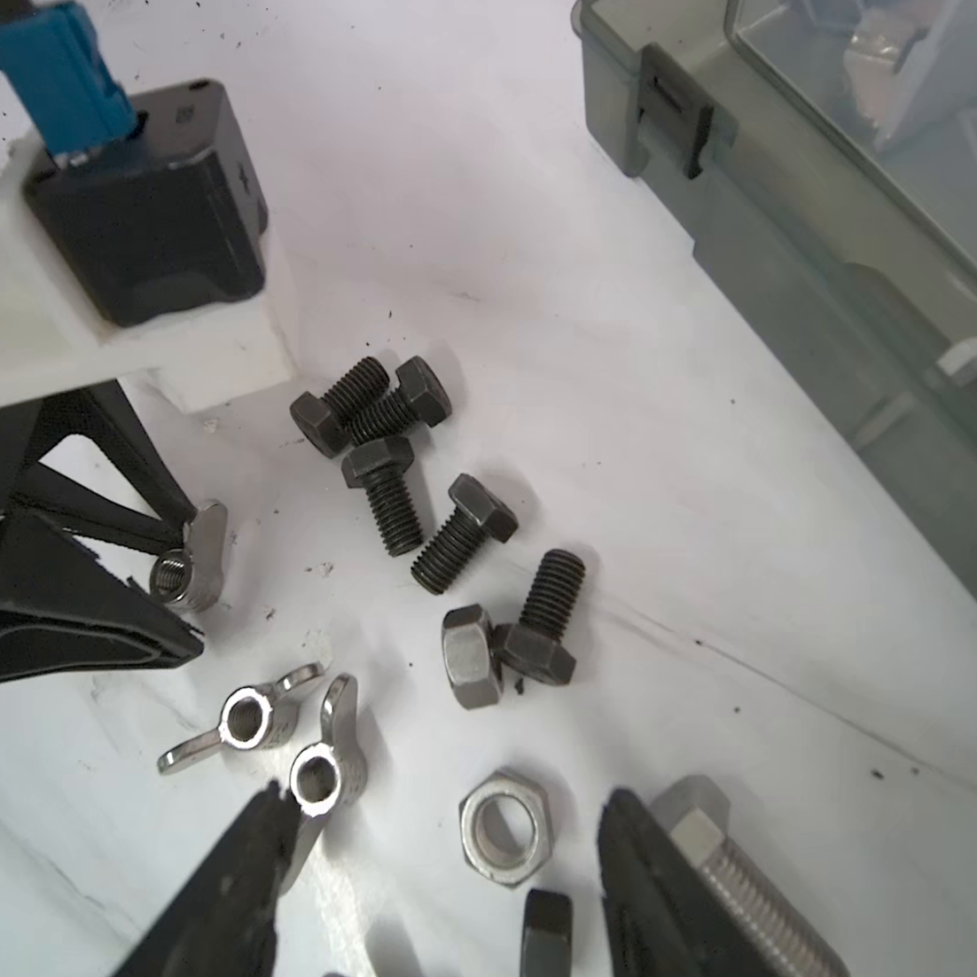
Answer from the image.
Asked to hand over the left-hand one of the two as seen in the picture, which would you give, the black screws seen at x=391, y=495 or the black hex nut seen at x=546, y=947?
the black screws

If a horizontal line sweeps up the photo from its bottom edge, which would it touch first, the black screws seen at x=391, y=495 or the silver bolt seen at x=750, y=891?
the silver bolt

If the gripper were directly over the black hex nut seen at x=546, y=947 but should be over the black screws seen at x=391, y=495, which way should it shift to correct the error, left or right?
left

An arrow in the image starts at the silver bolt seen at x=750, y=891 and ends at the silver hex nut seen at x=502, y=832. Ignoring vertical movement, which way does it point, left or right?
left

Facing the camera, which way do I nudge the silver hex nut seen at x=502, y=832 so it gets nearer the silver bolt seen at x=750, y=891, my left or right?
left

